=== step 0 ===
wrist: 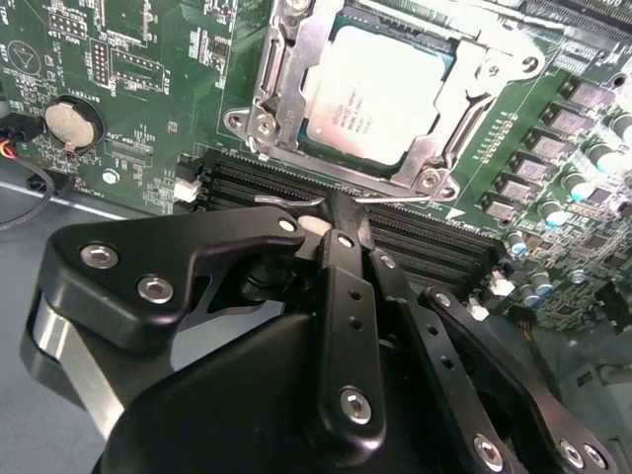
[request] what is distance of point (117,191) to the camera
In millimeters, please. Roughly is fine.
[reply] 191 mm.
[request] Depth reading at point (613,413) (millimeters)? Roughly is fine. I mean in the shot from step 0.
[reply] 164 mm.
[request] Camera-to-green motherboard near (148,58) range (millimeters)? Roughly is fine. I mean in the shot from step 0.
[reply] 149 mm.
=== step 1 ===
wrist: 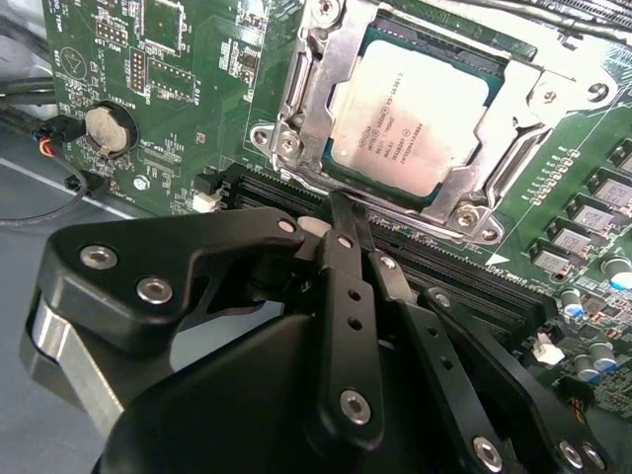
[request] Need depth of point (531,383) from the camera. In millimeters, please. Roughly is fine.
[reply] 94 mm.
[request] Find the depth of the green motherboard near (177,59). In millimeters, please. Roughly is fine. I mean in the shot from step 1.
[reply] 147 mm.
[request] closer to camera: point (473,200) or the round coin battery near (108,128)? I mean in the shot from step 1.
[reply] Point (473,200).
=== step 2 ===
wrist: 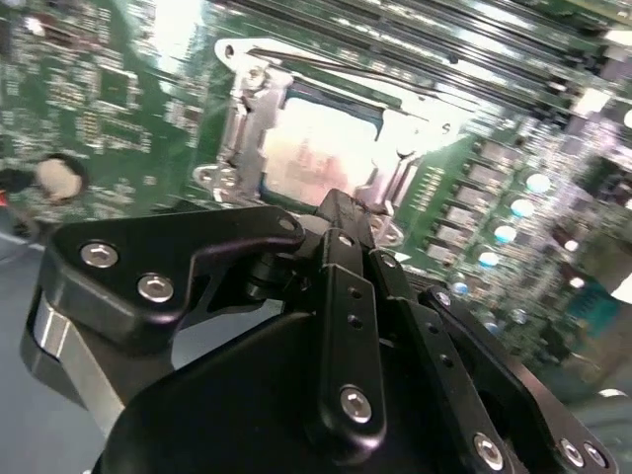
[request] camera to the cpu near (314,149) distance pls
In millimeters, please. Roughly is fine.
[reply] 168 mm.
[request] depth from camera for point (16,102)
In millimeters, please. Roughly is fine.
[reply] 176 mm.
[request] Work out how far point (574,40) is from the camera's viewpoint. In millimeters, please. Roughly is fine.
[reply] 145 mm.
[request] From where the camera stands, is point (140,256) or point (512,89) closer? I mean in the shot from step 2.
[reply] Point (140,256).
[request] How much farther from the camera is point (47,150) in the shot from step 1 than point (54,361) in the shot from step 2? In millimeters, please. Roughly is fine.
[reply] 89 mm.
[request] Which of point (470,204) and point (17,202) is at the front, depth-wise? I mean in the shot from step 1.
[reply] Point (470,204).
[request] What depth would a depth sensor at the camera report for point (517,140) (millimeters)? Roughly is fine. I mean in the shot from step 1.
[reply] 123 mm.
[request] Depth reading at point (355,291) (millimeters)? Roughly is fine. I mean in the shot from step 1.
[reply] 94 mm.
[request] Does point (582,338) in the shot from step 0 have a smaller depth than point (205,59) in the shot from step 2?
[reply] No.
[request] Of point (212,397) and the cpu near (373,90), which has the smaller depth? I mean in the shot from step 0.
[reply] Point (212,397).
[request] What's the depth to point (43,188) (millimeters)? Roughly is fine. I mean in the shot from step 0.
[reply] 187 mm.
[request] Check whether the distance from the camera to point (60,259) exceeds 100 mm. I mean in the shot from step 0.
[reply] No.
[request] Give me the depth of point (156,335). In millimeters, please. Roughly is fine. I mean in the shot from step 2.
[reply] 67 mm.
